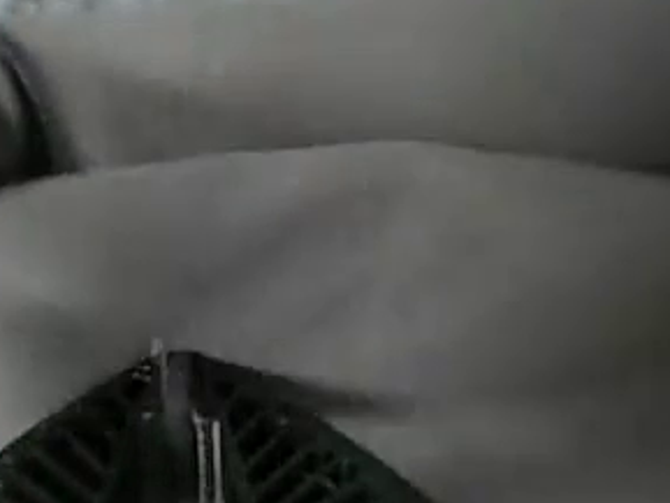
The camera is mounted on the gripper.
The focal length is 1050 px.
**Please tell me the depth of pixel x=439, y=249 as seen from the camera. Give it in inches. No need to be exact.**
5 in

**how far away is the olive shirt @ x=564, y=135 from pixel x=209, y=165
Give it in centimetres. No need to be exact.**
4 cm

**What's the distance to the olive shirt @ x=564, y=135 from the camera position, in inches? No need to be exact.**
5 in

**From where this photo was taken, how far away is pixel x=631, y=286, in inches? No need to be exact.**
5 in

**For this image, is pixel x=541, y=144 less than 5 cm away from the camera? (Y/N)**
N

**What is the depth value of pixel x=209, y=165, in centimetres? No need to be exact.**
12 cm

